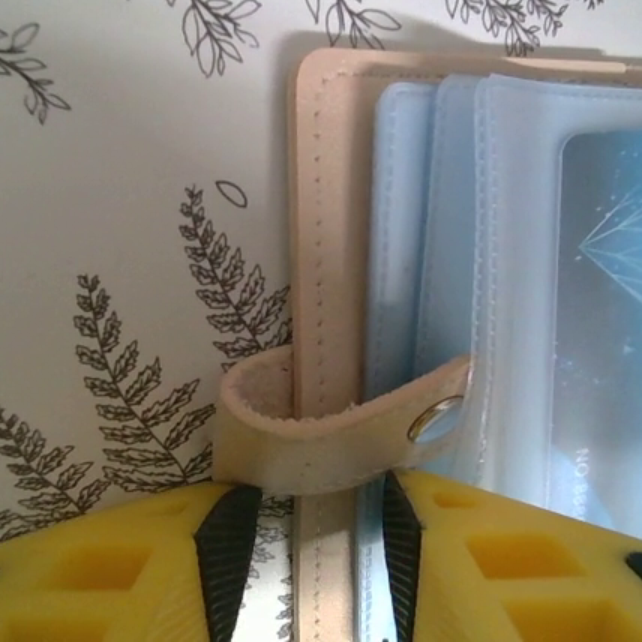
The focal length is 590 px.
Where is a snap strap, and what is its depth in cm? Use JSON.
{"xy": [332, 432], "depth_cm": 8.1}
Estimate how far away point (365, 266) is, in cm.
8.8
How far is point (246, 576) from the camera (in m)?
0.09
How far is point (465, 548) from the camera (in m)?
0.07
